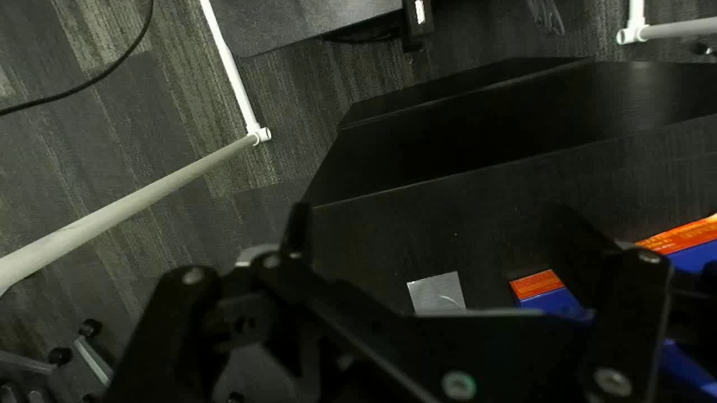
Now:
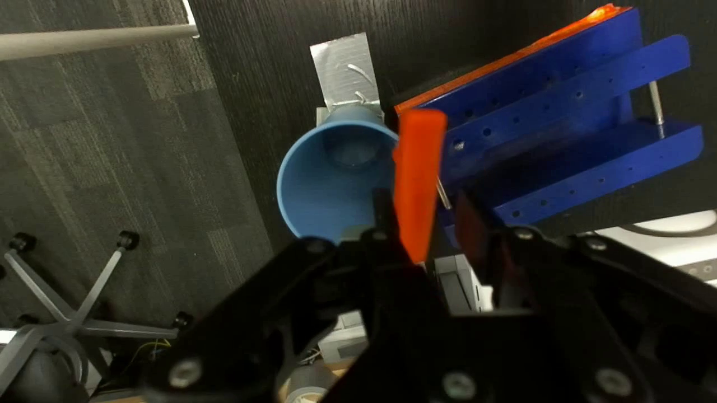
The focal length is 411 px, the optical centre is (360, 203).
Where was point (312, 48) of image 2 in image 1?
[409, 283]
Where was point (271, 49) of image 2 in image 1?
[370, 283]
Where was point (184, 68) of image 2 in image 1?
[241, 168]
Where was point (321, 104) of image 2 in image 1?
hidden
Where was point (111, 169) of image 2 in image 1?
[172, 260]
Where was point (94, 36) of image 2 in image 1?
[177, 179]
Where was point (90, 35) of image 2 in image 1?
[173, 179]
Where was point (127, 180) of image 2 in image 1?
hidden
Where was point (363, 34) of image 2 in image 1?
[454, 273]
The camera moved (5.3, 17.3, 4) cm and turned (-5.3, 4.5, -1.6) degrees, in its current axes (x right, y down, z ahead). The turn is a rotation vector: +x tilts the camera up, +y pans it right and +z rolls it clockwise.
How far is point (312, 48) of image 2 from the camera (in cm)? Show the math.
In image 1: (409, 283)
Lens distortion: small
Corrected for the turn = (409, 283) rotated by (5.3, -4.5, 1.6) degrees = (374, 245)
Shift in y = 245 - 48 = 197 px
Pixels from centre = 245 - 203 = 42 px
Depth = (focal length · move down - pixels from centre · move ahead) / shift = (411 · 17.3 - 42 · 4) / 197 = (7110.3 - 168) / 197 = 6942.3 / 197 = 35.2 cm
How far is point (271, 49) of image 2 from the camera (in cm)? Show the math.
In image 1: (370, 283)
Lens distortion: small
Corrected for the turn = (370, 283) rotated by (5.3, -4.5, 1.6) degrees = (336, 244)
Shift in y = 244 - 49 = 195 px
Pixels from centre = 244 - 203 = 41 px
Depth = (focal length · move down - pixels from centre · move ahead) / shift = (411 · 17.3 - 41 · 4) / 195 = (7110.3 - 164) / 195 = 6946.3 / 195 = 35.6 cm
